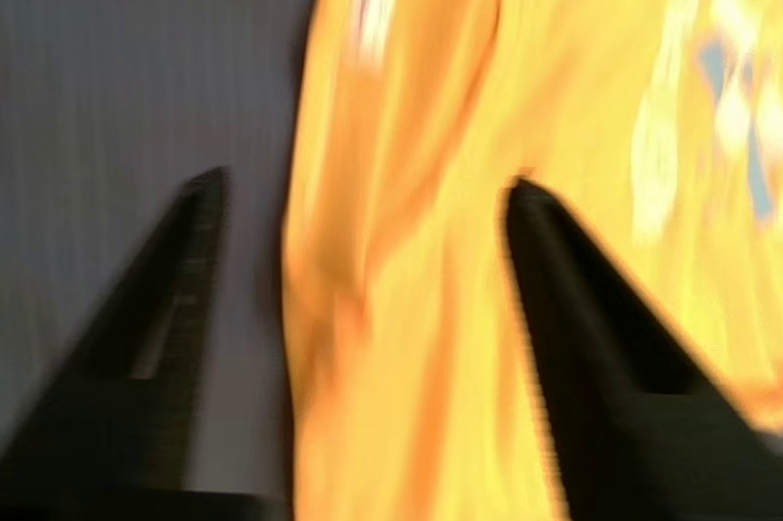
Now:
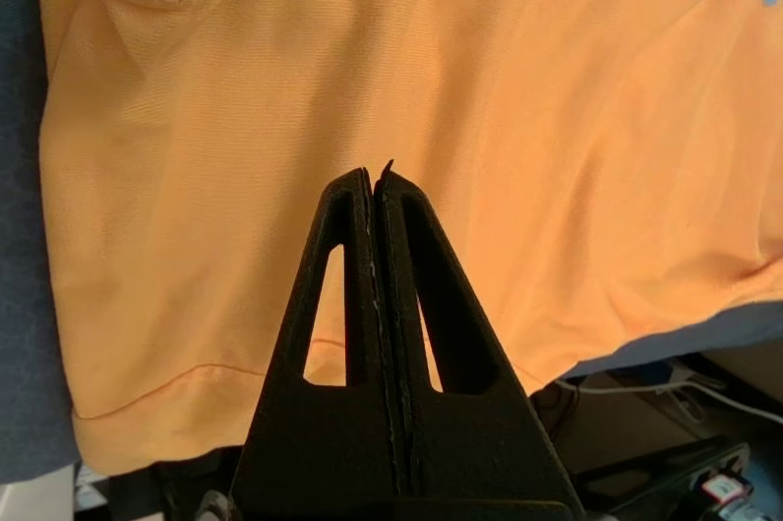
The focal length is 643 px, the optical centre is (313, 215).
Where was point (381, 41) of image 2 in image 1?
[460, 330]
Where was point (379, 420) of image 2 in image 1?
on the gripper
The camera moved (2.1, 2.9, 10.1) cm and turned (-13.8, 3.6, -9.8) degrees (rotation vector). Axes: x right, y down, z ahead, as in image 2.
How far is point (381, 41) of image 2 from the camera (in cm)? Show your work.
In image 1: (460, 330)
Lens distortion: small
With the camera's turn undone = (460, 330) rotated by (13.8, -3.6, 9.8) degrees = (408, 193)
Parallax in y = 193 − 41 = 152 px
Pixels from centre = 193 − 215 = -22 px
Depth = (focal length × move down − pixels from centre × move ahead) ÷ parallax = (643 × 2.9 − (-22) × 10.1) ÷ 152 = (1864.7 − (-222.2)) ÷ 152 = 2086.9 ÷ 152 = 13.7 cm
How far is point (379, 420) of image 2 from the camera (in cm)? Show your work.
In image 1: it moves with the camera, so can't triangulate
Depth by eye ≈ 8.0 cm
